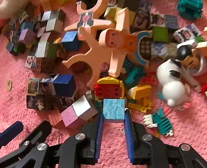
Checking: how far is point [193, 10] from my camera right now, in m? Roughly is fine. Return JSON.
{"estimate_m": 0.13}
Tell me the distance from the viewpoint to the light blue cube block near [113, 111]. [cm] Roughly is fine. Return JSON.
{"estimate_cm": 12}
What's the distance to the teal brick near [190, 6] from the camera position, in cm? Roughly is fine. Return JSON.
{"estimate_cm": 12}
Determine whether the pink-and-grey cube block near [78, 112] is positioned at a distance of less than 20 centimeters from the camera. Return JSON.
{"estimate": true}
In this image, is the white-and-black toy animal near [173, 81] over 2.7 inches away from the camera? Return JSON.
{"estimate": true}
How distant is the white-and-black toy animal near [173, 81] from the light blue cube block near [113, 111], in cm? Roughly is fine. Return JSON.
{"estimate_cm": 7}
